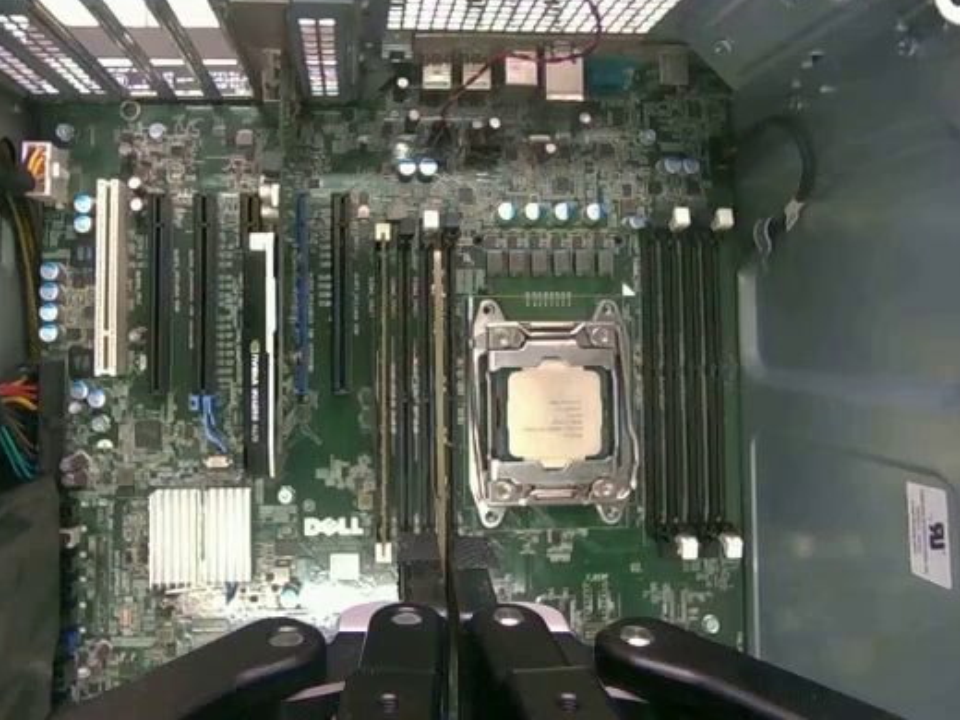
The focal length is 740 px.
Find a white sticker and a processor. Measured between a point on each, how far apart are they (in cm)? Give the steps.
White sticker: pixel (931, 534), depth ≈ 22.9 cm
Processor: pixel (556, 410), depth ≈ 33.0 cm
Offset across the image ≈ 10.0 cm
Depth offset = 33.0 − 22.9 = 10.1 cm
Straight-line distance = √(offset across the image² + depth offset²) = √(10.0² + 10.1²) = 14.2 cm
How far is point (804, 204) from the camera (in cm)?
29.9
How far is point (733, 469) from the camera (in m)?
0.340
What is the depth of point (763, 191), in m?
0.325
